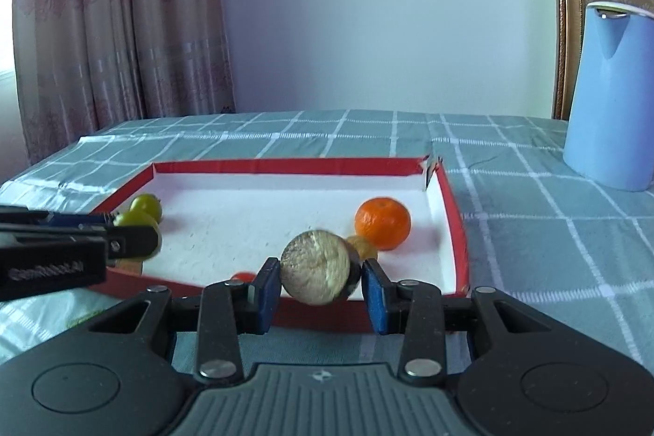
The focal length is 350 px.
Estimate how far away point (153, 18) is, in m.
0.970
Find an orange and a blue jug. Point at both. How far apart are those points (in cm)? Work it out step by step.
Orange: at (383, 220), depth ~ 25.5 cm
Blue jug: at (611, 146), depth ~ 31.8 cm
Gap in the image plane ~ 32.0 cm
Depth gap = 31.8 - 25.5 = 6.3 cm
Total distance = sqrt(gap in the image plane**2 + depth gap**2) = sqrt(32.0**2 + 6.3**2) = 32.6 cm
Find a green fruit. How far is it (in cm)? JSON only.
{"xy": [147, 203], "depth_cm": 30.3}
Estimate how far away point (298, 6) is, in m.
1.139
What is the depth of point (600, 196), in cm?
30.6
